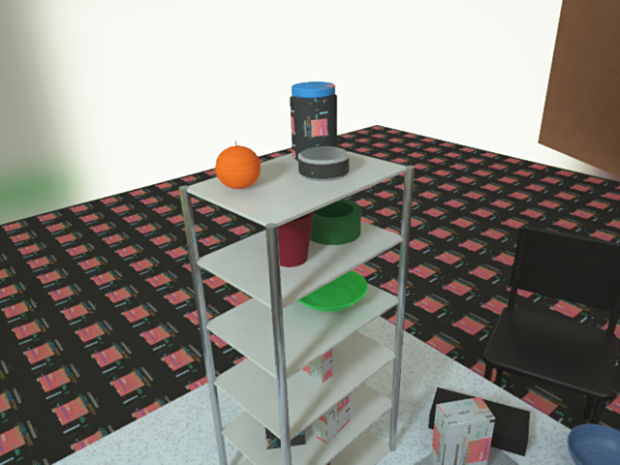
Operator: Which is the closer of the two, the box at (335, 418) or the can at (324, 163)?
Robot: The can.
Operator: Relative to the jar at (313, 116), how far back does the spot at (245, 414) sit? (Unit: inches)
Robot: Roughly 9.0 inches.
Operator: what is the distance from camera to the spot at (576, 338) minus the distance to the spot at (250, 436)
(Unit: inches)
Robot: Roughly 40.6 inches.
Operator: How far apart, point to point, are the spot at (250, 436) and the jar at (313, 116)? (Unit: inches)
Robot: Roughly 25.5 inches.
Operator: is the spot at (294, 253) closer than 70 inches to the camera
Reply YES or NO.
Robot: YES.
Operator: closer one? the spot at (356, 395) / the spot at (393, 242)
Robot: The spot at (393, 242).
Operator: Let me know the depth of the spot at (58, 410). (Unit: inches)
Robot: Roughly 94.7 inches.
